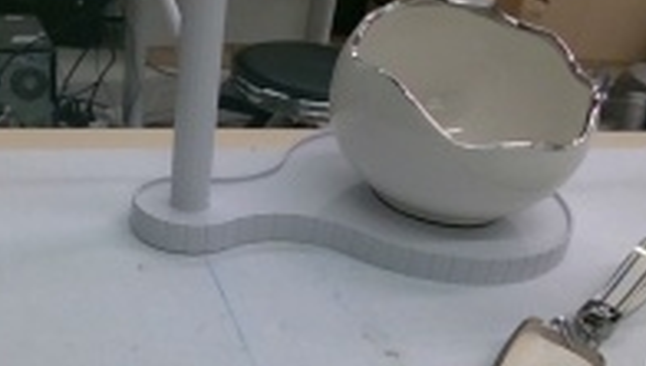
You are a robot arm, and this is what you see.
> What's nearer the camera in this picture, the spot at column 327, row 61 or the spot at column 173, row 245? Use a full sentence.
Of the spot at column 327, row 61 and the spot at column 173, row 245, nearest the camera position is the spot at column 173, row 245.
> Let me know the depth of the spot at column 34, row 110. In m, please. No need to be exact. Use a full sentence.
The spot at column 34, row 110 lies at roughly 1.6 meters from the camera.
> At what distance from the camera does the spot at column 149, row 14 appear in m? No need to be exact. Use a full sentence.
Measured from the camera, the spot at column 149, row 14 is 1.8 meters away.
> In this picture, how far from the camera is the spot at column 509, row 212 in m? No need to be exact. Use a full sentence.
Relative to the camera, the spot at column 509, row 212 sits at a depth of 0.4 meters.
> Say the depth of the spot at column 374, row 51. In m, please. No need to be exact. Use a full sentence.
Relative to the camera, the spot at column 374, row 51 sits at a depth of 0.4 meters.
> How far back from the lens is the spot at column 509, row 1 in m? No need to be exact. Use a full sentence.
The spot at column 509, row 1 appears at a camera distance of 2.4 meters.
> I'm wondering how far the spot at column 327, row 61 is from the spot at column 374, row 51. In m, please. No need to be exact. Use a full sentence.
As the crow flies, the spot at column 374, row 51 to the spot at column 327, row 61 is 1.1 meters.
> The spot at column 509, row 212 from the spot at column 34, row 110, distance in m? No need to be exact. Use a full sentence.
The Euclidean distance from the spot at column 509, row 212 to the spot at column 34, row 110 measures 1.5 meters.
